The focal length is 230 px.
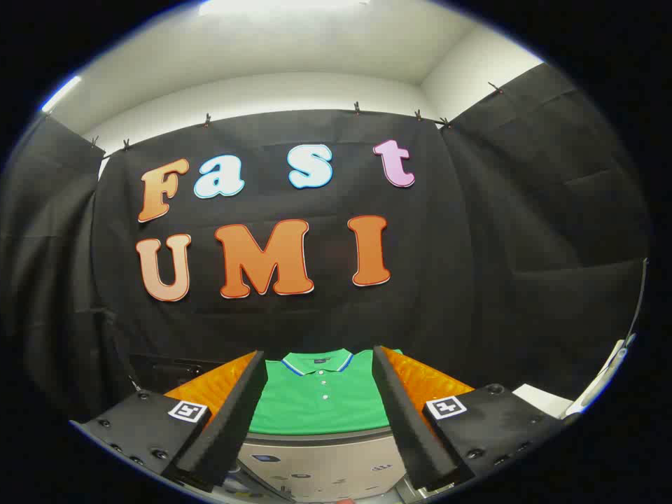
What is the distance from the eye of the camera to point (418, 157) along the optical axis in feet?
3.31

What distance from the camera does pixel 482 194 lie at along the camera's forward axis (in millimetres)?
901

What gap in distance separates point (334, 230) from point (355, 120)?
0.69 meters

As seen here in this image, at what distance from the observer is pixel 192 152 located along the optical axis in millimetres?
872

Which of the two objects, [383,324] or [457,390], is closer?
[457,390]

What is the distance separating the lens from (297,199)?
897 mm

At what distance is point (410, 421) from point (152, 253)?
1.10 meters

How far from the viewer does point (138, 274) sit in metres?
0.76

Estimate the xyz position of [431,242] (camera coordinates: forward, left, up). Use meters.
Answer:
(0.955, -0.423, 0.051)

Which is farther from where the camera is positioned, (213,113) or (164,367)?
(213,113)

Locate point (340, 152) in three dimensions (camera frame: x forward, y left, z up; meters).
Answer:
(0.953, -0.027, 0.515)

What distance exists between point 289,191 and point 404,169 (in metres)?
0.55

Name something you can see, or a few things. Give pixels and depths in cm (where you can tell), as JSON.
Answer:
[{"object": "pale grey panel", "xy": [321, 465]}, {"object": "folded green polo shirt", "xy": [318, 398], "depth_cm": 32.8}]

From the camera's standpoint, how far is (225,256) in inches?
32.38

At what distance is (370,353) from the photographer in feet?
1.65

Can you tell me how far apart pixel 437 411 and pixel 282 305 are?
32.90 inches

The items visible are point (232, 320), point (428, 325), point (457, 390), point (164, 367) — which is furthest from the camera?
point (428, 325)

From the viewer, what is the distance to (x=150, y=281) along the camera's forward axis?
0.76 m
